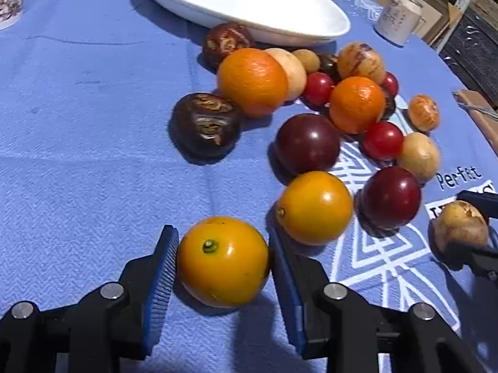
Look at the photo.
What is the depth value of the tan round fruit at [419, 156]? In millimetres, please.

197 millimetres

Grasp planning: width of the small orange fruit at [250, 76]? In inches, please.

1.8 inches

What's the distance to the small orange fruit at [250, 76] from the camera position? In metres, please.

0.178 metres

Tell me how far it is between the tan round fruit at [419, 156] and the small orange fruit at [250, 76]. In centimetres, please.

14.4 centimetres

